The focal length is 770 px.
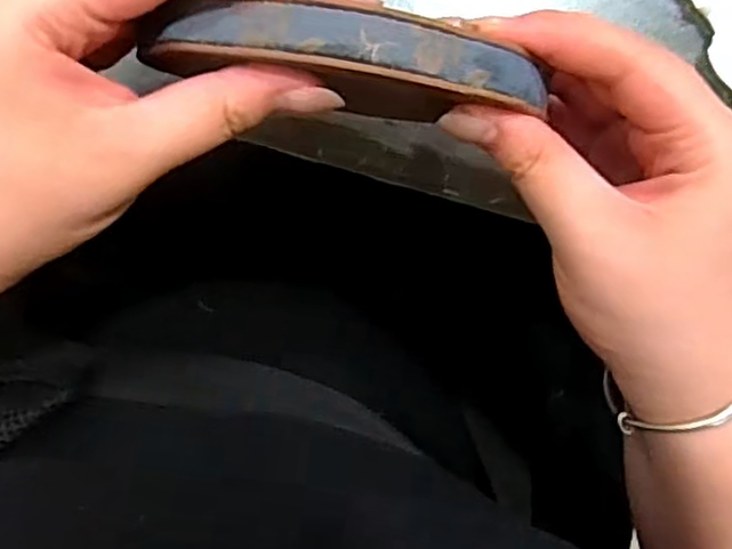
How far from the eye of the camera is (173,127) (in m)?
0.221

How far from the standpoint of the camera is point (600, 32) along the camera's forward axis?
222 millimetres

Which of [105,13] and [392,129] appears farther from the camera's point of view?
[392,129]

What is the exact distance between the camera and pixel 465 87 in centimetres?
21.7

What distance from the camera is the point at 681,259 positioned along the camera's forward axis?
0.234m

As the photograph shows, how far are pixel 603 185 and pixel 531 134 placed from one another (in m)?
0.028

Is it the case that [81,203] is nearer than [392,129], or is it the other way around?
[81,203]

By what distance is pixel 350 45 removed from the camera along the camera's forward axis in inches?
8.09

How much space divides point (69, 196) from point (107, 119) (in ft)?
0.082

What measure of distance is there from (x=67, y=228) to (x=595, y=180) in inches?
6.32

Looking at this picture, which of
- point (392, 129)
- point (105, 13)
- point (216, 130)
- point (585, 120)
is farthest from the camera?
point (392, 129)

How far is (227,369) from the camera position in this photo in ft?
1.240

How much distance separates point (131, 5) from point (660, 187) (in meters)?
0.162

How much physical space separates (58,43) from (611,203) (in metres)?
0.165

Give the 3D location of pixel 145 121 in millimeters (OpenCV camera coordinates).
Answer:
(-62, -44, 218)

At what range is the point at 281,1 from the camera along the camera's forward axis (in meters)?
0.209

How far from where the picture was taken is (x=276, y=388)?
1.197 ft

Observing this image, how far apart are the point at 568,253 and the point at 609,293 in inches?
0.72

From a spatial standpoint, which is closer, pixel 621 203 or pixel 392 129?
pixel 621 203

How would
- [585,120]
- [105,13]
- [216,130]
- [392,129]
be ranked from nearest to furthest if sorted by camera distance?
[105,13]
[216,130]
[585,120]
[392,129]

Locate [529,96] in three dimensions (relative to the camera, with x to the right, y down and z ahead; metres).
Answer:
(0.050, -0.055, 0.232)

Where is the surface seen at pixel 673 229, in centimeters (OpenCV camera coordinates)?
(9.5, -1.4, 23.3)

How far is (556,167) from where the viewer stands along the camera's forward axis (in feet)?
0.779
